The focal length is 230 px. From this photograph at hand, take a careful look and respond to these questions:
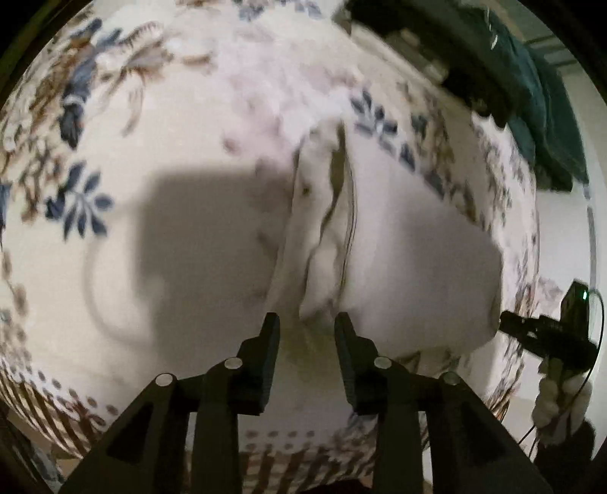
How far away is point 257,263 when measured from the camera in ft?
0.510

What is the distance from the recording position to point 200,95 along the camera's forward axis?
13.3 centimetres

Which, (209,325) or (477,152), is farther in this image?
(477,152)

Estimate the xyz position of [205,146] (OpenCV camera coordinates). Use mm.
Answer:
(-68, -75, 138)

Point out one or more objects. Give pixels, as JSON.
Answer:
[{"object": "stitched hem", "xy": [349, 239]}]

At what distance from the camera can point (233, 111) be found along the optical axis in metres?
0.145

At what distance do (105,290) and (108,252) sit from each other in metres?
0.025

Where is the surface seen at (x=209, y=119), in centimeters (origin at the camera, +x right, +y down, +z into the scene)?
(-6.8, -9.8, 13.8)

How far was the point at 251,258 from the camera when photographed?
0.153 m

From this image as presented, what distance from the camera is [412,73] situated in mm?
231

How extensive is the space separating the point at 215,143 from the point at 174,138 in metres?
0.030

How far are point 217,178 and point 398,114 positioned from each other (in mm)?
217

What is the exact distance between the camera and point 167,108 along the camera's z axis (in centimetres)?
12.3

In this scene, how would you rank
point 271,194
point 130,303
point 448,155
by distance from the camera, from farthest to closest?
point 448,155
point 271,194
point 130,303

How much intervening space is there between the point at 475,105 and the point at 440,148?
0.419 feet

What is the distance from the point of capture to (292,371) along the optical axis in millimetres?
166

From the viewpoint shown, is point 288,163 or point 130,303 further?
point 288,163

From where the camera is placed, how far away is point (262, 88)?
15.4 cm
